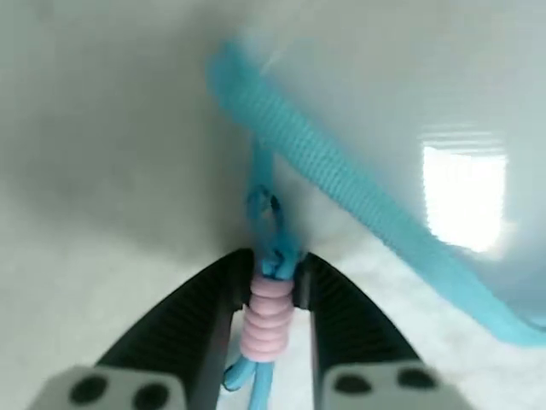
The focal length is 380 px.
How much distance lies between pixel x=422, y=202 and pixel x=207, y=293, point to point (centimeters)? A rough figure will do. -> Around 8 cm.
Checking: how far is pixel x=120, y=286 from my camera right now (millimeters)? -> That's 142 mm.
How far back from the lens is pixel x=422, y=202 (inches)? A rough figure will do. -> 5 in from the camera.
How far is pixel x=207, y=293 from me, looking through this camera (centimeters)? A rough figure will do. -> Close to 11 cm.
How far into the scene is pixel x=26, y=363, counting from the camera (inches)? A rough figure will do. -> 6 in.
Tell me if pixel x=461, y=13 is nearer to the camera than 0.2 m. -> Yes.
